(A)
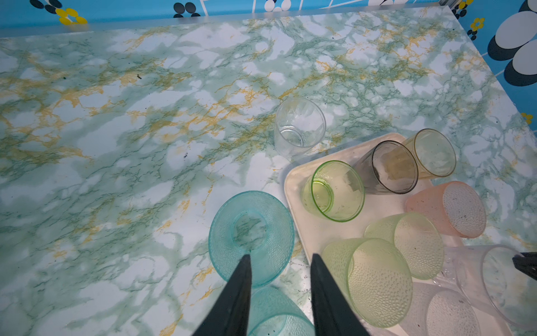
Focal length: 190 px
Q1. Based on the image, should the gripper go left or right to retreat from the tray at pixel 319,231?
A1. left

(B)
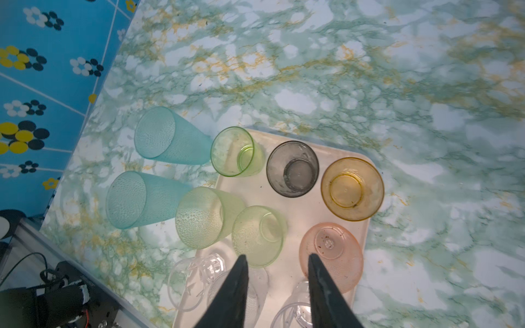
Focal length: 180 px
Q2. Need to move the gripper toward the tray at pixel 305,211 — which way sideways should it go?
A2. right

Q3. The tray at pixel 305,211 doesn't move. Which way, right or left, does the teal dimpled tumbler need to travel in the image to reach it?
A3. right

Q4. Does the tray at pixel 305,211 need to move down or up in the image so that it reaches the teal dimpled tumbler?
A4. up

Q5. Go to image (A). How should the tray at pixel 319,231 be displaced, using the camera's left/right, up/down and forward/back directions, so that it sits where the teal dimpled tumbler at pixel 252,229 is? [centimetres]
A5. left by 10.4 / up by 0.9 / back by 1.4

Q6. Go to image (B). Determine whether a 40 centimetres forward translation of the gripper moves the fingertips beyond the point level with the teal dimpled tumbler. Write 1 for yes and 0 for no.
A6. 1

